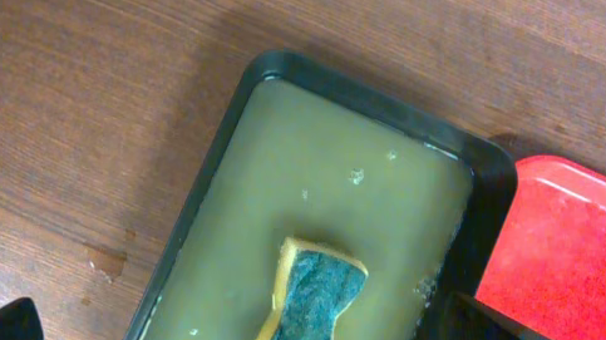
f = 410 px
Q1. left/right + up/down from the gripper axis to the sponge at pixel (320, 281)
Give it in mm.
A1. It's 48 mm right and 102 mm down in the gripper's frame.

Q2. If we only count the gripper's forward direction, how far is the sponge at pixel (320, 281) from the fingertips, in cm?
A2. Still 13.0 cm.

